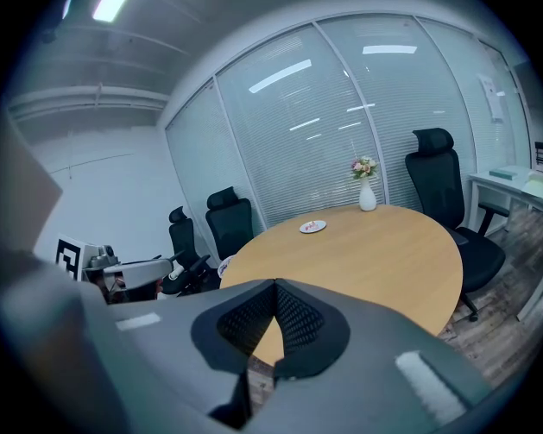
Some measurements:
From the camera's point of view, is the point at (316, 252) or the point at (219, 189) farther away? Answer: the point at (219, 189)
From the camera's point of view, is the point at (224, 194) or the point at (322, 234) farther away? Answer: the point at (224, 194)
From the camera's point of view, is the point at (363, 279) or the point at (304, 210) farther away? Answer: the point at (304, 210)
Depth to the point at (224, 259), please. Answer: about 122.6 centimetres
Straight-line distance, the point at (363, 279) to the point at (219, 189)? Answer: about 139.5 centimetres
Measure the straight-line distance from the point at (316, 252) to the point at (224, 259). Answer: about 101.3 centimetres
